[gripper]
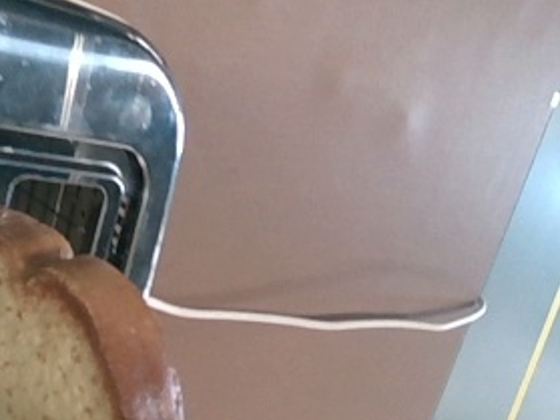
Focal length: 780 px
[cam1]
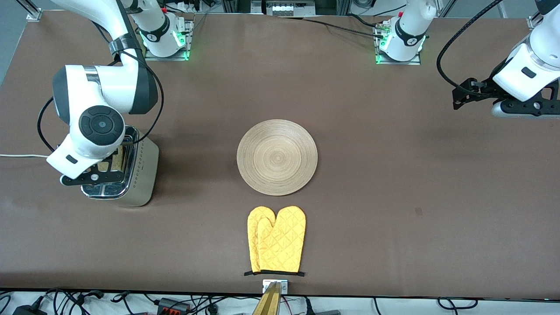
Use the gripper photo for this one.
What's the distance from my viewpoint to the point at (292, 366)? Estimated at 26.6 inches.
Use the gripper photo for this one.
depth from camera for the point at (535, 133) Its depth is about 32.2 inches.
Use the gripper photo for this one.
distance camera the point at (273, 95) 22.0 inches from the camera.
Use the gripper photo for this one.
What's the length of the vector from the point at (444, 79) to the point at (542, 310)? ~92.4 inches
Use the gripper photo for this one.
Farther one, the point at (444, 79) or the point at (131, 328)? That's the point at (444, 79).
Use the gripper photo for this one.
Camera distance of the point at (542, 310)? 112.3 inches from the camera.
